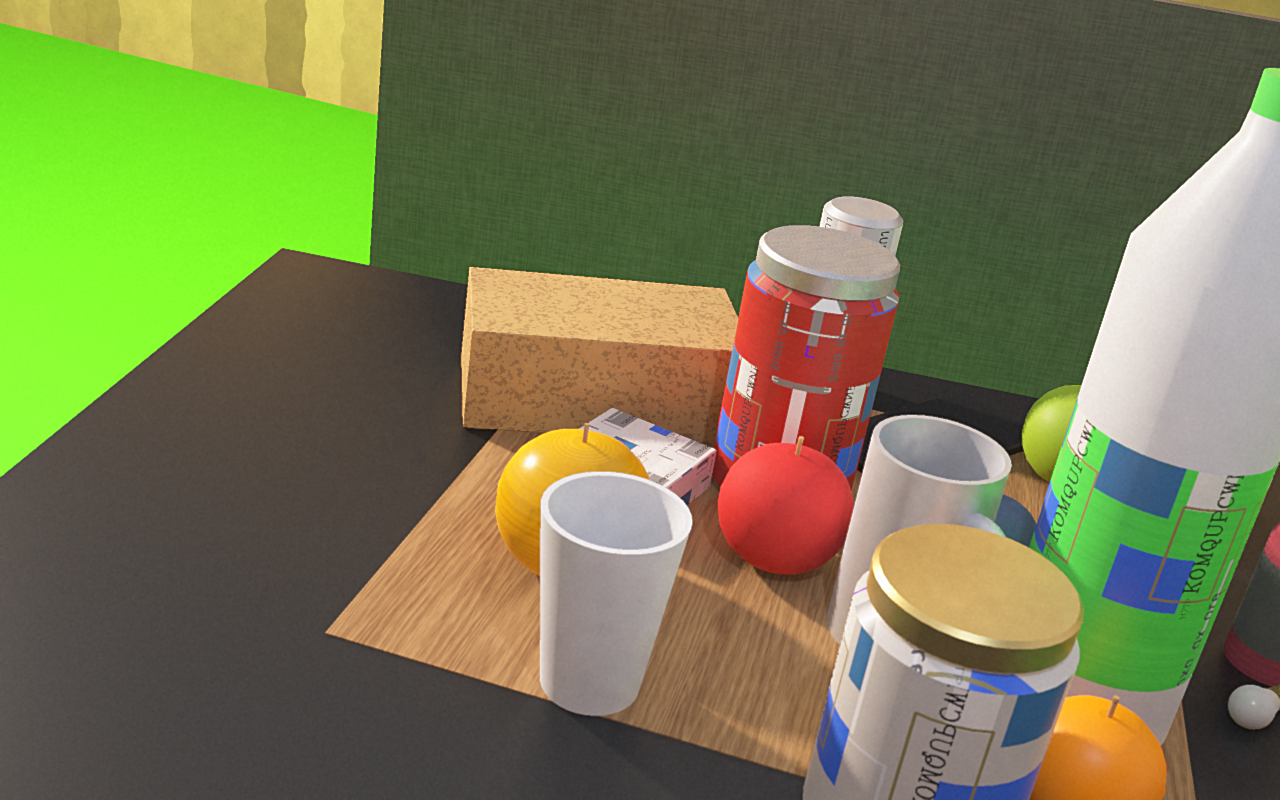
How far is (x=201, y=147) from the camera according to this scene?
3.292 m

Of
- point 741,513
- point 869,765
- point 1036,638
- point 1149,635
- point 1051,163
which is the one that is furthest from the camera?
point 1051,163

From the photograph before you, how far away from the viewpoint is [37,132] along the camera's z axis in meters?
3.220

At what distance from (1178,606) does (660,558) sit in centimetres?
23.1

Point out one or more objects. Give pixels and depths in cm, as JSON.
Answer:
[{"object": "bulb", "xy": [1254, 705], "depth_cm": 65.9}, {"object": "cup", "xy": [605, 585], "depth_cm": 56.6}]

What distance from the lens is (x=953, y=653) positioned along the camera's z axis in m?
0.487

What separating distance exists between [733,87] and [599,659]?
70.9 centimetres

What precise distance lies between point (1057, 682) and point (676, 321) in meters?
0.409

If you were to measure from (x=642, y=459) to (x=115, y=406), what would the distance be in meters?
0.311

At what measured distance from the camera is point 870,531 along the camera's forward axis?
0.651 meters

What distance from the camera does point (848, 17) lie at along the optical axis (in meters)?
1.136

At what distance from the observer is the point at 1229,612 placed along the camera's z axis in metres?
0.765

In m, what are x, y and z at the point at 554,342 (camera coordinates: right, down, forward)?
(-0.051, -0.034, 0.807)

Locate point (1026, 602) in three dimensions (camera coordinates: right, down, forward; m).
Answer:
(0.145, 0.076, 0.507)

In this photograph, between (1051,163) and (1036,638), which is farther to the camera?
(1051,163)

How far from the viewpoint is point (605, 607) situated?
1.880 feet

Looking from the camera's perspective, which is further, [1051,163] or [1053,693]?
[1051,163]

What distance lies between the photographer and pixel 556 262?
127.4 cm
